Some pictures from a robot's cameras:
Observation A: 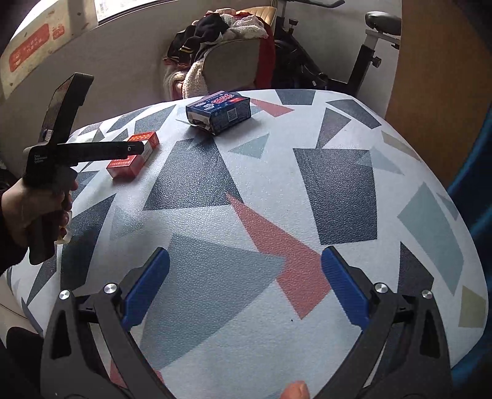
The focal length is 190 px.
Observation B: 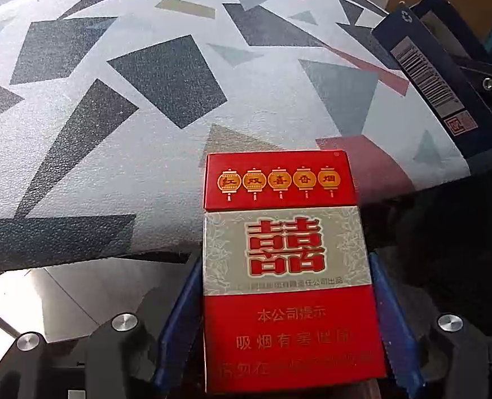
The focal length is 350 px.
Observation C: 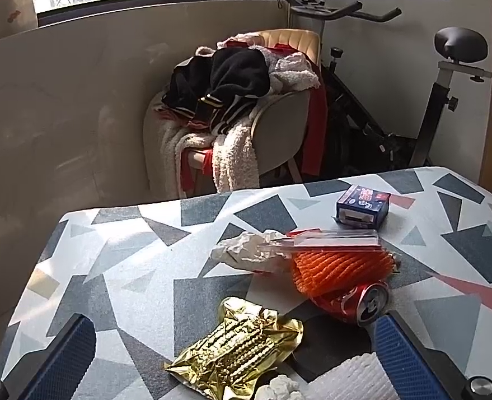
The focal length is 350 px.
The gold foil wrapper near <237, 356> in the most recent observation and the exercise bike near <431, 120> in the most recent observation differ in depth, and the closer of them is the gold foil wrapper.
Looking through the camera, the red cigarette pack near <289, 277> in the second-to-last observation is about 10.7 cm away.
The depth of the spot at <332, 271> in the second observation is 10.7 cm.
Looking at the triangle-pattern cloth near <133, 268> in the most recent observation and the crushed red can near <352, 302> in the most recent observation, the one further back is the triangle-pattern cloth.
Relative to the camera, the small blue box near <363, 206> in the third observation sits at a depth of 56.9 cm.
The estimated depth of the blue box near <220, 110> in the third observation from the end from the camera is 26.4 cm.
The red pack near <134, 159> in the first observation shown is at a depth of 23.4 cm.
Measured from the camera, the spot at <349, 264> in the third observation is 37.2 cm away.
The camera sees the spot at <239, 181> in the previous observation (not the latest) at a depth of 12.3 cm.
